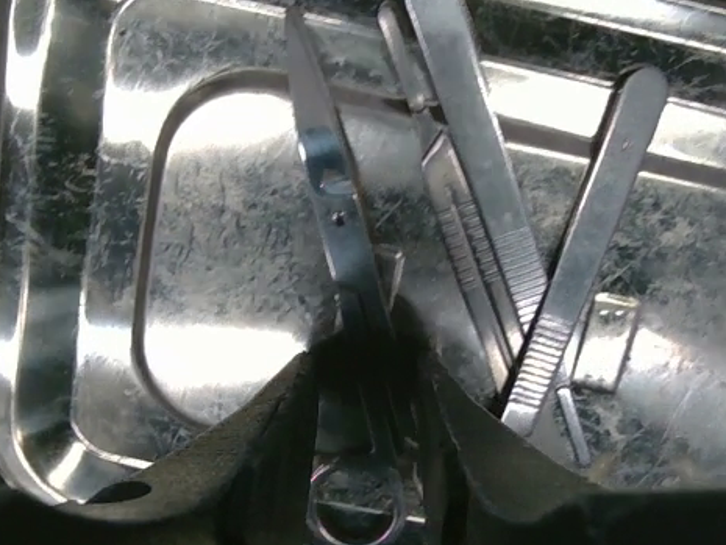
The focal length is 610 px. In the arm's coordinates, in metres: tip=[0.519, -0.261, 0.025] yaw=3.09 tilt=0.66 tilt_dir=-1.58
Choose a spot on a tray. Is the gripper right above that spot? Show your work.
Tray: pixel (147, 280)
Going straight down, the gripper lands at: (368, 361)
Gap right in the image ≈ -0.054 m
Gap up in the image ≈ 0.018 m
Image right, in the arm's axes = (cos(yaw), sin(yaw)) = (cos(3.09), sin(3.09)) = (-0.999, 0.052)
Image up, in the arm's axes = (-sin(yaw), cos(yaw)) = (-0.052, -0.999)
Move = gap right × image right + gap up × image up = -0.054 × (-0.999, 0.052) + 0.018 × (-0.052, -0.999) = (0.053, -0.021) m
New position = tip + move = (0.519, -0.261) + (0.053, -0.021) = (0.572, -0.282) m
Distance to move = √(0.053² + (-0.021)²) = 0.057 m
Lined up (within 0.02 m)? 0.057 ≥ 0.02, so no
